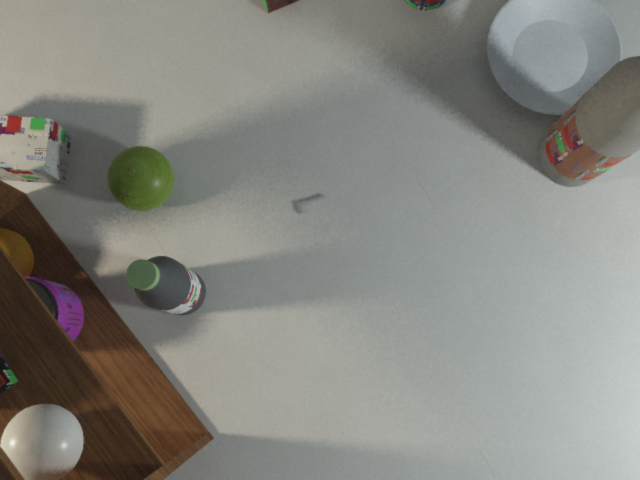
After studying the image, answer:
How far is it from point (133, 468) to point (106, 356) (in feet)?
1.011

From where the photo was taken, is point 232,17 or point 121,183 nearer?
point 121,183

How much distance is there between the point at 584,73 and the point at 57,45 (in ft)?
2.344

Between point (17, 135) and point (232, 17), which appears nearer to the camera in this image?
point (17, 135)

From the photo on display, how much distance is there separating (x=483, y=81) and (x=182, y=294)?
1.635 ft

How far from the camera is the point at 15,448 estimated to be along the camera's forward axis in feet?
2.035

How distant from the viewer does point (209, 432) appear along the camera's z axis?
95.9 cm

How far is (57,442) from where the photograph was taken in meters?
0.627

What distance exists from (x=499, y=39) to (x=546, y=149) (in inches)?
6.62

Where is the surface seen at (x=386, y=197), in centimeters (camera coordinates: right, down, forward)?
(8.8, -5.6, 100.5)

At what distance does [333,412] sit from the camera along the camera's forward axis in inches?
37.97

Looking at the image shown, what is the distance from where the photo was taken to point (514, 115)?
1021mm

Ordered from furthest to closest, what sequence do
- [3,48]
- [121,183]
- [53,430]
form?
[3,48], [121,183], [53,430]

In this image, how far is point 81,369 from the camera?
27.31 inches

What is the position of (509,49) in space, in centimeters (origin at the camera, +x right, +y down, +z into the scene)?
(25.6, -25.7, 102.8)

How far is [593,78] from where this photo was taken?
1018 mm

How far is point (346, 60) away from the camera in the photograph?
1032 mm
